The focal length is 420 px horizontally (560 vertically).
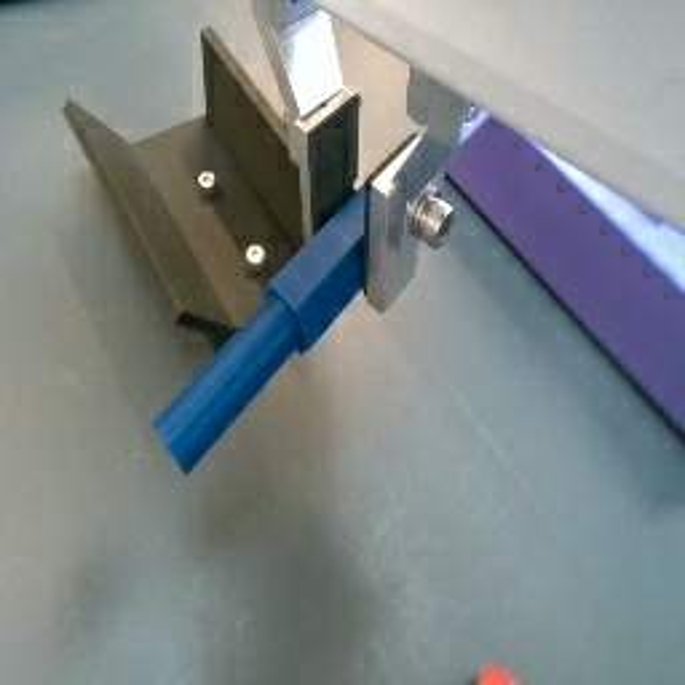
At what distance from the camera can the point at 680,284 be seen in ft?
0.685

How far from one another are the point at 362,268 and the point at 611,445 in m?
0.174

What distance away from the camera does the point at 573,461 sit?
0.219m

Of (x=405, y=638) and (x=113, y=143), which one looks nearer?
(x=405, y=638)

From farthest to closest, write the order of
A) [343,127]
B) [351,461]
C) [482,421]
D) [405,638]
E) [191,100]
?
[191,100] > [482,421] > [351,461] > [405,638] > [343,127]

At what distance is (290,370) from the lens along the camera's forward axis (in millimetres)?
214

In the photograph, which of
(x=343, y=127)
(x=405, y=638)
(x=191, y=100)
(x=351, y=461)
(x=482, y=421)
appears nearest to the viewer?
(x=343, y=127)

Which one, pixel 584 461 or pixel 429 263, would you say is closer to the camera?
pixel 584 461

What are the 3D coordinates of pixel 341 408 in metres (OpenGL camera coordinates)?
(0.003, -0.025, -0.209)

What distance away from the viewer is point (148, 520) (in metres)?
0.173

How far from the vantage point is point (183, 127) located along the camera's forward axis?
26.5cm

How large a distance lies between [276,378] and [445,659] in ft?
0.392

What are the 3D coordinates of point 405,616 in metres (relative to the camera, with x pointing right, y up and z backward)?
(0.030, -0.087, -0.174)

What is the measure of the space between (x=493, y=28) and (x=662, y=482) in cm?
23.9

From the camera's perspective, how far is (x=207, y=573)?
0.168 meters

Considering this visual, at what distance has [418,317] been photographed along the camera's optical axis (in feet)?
0.793

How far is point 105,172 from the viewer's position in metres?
0.197

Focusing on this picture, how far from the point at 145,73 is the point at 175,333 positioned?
16.8cm

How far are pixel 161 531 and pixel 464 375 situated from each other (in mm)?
161

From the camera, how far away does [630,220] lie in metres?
0.223

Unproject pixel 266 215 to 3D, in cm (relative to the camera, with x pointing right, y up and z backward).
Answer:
(-4.0, 5.6, -24.4)

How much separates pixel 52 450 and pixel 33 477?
1.0 centimetres

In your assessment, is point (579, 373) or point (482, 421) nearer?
point (482, 421)
